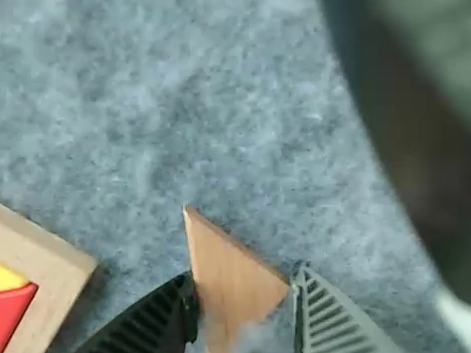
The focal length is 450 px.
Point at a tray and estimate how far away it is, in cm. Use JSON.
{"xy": [21, 241], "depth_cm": 11.2}
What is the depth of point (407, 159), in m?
0.106
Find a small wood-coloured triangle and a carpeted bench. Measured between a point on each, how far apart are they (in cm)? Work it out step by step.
Small wood-coloured triangle: pixel (231, 278), depth ≈ 11.7 cm
Carpeted bench: pixel (149, 99), depth ≈ 10.7 cm
Difference in the image plane ≈ 4.8 cm
Depth difference = 11.7 − 10.7 = 1.0 cm
Straight-line distance = √(difference in the image plane² + depth difference²) = √(4.8² + 1.0²) = 4.9 cm
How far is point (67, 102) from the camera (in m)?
0.108
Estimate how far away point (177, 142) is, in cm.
11.0
